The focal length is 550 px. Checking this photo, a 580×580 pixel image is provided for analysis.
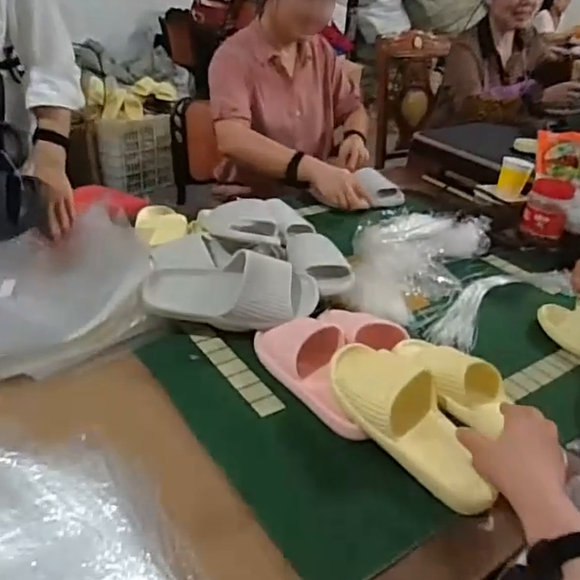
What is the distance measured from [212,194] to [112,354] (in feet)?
3.481

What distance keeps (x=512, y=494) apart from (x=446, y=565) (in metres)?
0.112

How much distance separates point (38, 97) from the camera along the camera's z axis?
1076 mm

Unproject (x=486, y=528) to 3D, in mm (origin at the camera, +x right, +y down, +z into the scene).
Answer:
(218, 265, 611)

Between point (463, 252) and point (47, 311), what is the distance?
0.849 metres

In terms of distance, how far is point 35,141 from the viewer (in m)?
1.112

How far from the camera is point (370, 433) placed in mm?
671

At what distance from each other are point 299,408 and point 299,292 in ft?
0.722

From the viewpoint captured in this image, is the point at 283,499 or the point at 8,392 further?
the point at 8,392

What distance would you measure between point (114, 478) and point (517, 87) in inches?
84.64

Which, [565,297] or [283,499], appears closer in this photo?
[283,499]

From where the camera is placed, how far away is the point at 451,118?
7.057 ft

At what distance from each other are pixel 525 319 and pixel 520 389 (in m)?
0.211

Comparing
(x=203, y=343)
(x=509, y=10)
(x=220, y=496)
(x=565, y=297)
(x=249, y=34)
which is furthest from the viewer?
(x=509, y=10)

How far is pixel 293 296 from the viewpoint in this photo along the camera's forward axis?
88.5 centimetres

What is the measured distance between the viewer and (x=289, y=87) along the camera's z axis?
1.619 meters

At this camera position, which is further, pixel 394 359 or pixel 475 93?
pixel 475 93

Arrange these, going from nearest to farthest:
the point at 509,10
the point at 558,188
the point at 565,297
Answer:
the point at 565,297 → the point at 558,188 → the point at 509,10

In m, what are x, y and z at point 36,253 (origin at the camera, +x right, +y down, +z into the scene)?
(-0.462, -0.067, 1.003)

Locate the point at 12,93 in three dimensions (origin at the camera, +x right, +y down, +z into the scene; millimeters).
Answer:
(-570, -403, 1130)

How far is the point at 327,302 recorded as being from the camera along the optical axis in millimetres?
989

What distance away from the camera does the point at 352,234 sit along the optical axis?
4.133ft

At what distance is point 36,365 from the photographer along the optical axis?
776 millimetres
